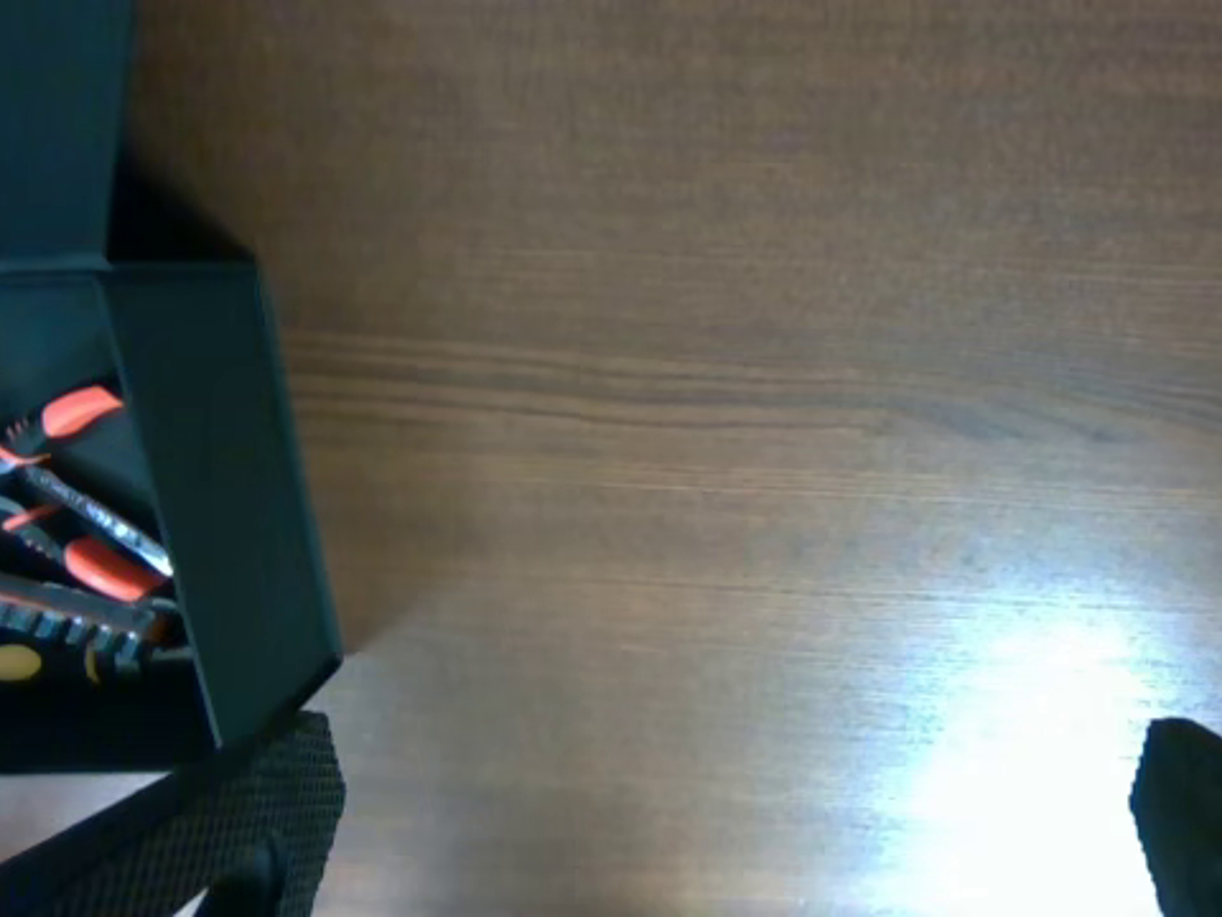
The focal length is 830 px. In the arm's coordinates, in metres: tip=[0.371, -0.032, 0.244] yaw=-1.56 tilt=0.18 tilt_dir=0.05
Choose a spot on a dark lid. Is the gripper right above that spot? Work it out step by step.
Dark lid: at (26, 54)
Spot straight below the gripper: (744, 388)
Offset right in the image: about -0.232 m
Offset up in the image: about 0.115 m
Image right, in the arm's axes = (cos(yaw), sin(yaw)) = (cos(-1.56), sin(-1.56)) = (0.011, -1.000)
Image up, in the arm's axes = (-sin(yaw), cos(yaw)) = (1.000, 0.011)
Move = offset right * image right + offset up * image up = -0.232 * (0.011, -1.000) + 0.115 * (1.000, 0.011) = (0.112, 0.233) m
Target = tip + move = (0.371, -0.032) + (0.112, 0.233) = (0.483, 0.201) m
Distance to move = sqrt(0.112^2 + 0.233^2) = 0.259 m
Lined up (within 0.02 m)? 0.259 >= 0.02, so no
